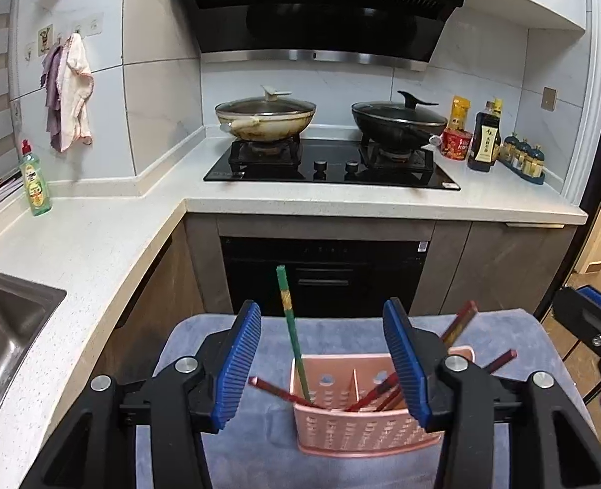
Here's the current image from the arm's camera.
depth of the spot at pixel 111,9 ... 0.473 metres
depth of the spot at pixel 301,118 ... 0.847 metres
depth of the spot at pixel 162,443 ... 0.055 metres
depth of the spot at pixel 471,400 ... 0.062 metres
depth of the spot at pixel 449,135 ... 1.047 metres
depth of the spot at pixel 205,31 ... 0.884 metres
